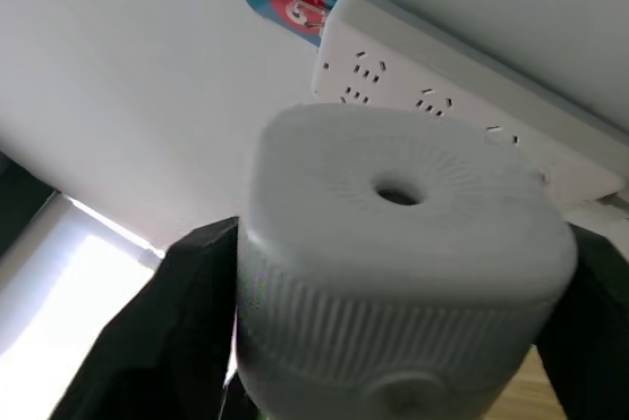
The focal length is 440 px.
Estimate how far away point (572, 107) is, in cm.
21.3
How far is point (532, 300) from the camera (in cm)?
6.7
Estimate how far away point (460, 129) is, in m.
0.102
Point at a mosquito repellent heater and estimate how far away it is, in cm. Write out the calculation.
Pixel: (408, 250)
Endpoints: (238, 259), (558, 299)
Span in pixels = sqrt((558 - 238)^2 + (299 - 259)^2) = 322 px
Actual span: about 5.1 cm
Depth = focal length * actual span / span in pixels = 440 * 5.1 / 322 = 7.0 cm
